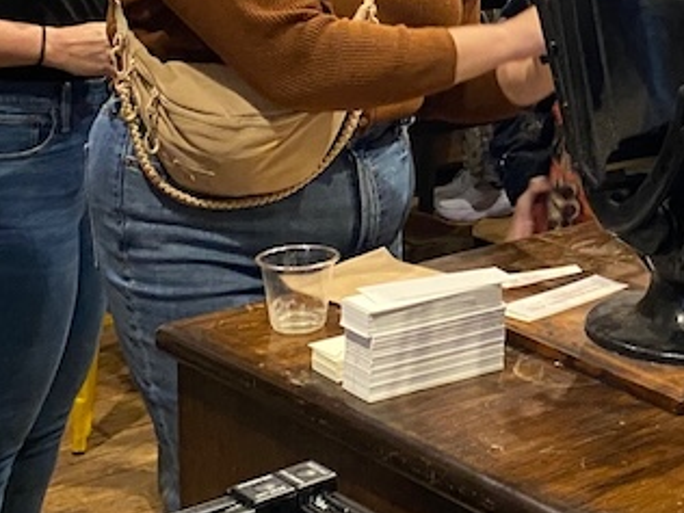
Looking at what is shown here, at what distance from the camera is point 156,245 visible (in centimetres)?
214

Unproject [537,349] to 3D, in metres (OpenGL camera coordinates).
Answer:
(0.20, -0.10, -1.76)

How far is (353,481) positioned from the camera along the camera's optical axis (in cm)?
166

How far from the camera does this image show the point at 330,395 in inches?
66.3

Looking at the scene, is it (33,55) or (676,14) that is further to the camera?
(33,55)

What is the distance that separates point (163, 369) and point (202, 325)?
11.6 inches

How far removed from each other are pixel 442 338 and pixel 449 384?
0.04 meters

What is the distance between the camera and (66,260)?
260cm

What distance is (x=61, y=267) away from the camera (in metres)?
2.59

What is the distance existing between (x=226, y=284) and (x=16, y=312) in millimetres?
529

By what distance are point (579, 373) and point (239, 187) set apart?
55 cm

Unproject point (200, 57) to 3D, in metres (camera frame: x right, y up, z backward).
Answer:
(-0.16, 0.23, -2.05)

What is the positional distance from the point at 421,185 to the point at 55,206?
8.35ft

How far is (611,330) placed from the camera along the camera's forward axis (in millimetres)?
1735

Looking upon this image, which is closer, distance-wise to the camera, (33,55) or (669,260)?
(669,260)

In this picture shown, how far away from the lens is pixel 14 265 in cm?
253

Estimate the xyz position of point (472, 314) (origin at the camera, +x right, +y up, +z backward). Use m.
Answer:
(0.13, -0.06, -1.70)

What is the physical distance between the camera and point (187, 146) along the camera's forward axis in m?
2.06

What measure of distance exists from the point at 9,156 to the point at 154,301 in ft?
1.70

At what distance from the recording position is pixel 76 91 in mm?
2661
